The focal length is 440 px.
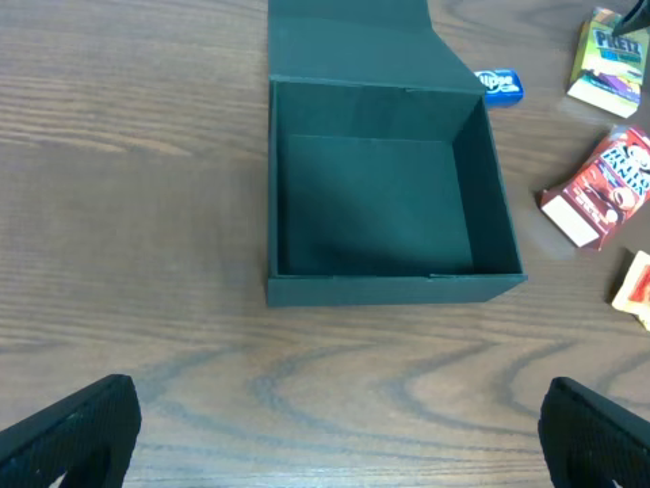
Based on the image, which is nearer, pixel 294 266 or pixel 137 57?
pixel 294 266

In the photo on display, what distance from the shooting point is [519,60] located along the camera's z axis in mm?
538

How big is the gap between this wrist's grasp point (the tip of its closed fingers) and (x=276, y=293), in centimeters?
25.0

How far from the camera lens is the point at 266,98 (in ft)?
1.531

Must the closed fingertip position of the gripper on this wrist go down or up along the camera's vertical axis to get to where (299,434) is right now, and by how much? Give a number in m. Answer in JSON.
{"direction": "down", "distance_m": 0.118}

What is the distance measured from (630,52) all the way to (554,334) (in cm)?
37.8

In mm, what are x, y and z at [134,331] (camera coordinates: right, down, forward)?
(-156, 72, 363)

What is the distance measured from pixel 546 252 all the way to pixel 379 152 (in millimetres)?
198

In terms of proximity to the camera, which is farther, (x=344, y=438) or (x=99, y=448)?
(x=344, y=438)

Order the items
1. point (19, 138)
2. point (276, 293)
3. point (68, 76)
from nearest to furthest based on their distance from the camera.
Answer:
point (276, 293) → point (19, 138) → point (68, 76)

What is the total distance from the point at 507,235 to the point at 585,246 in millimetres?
131

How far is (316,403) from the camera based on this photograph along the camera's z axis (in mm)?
360

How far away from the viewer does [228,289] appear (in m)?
0.385

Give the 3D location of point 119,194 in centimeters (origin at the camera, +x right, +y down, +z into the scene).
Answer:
(-18.8, -4.5, 40.6)

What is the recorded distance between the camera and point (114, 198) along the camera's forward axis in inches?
15.89

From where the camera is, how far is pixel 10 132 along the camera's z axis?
16.36 inches

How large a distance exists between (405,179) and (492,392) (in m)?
0.217

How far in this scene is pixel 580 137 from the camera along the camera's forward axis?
50.3 centimetres

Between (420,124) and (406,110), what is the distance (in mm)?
26

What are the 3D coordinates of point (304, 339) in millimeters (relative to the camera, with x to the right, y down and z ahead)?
(-18, 82, 378)

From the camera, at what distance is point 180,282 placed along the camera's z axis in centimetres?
38.3

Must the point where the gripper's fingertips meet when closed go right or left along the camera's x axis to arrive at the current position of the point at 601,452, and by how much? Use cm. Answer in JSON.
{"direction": "right", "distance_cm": 4.6}

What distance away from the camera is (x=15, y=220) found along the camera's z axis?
386 millimetres

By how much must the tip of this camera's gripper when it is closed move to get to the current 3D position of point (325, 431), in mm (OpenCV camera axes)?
(-1, 117, 257)

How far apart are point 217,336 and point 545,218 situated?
13.69 inches

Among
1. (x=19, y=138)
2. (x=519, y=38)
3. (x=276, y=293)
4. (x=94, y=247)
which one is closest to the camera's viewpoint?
(x=276, y=293)

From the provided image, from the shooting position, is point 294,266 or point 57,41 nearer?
point 294,266
